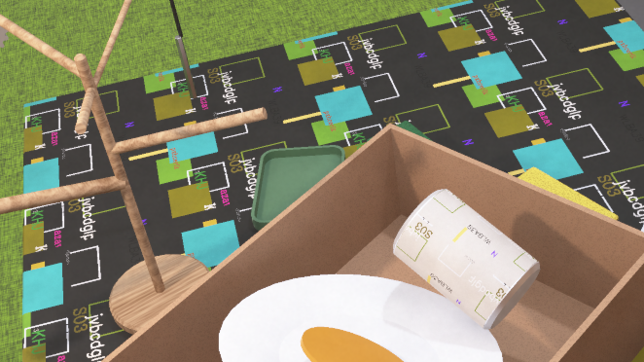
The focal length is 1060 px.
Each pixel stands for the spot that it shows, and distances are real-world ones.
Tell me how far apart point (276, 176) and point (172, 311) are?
0.328 m

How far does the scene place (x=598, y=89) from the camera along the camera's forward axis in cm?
124.7

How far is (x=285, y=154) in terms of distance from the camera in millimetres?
1223

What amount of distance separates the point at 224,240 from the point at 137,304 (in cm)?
12.4

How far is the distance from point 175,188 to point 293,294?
32.2 cm

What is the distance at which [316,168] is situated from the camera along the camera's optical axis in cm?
120.3

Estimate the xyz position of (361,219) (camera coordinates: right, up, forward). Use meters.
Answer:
(0.040, -0.039, 1.072)

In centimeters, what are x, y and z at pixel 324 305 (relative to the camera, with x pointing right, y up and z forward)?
(0.2, -11.1, 94.1)

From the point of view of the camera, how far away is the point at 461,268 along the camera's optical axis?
87.6 centimetres

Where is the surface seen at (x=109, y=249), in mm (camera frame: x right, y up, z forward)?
(-231, -74, 1153)

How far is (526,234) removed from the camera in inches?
39.23

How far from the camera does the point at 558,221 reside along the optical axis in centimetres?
95.4

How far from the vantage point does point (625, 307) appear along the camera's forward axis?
87.2cm

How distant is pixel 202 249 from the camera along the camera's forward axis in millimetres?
1132

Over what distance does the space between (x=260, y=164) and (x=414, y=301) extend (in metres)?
0.324

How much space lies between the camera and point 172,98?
1.354 meters
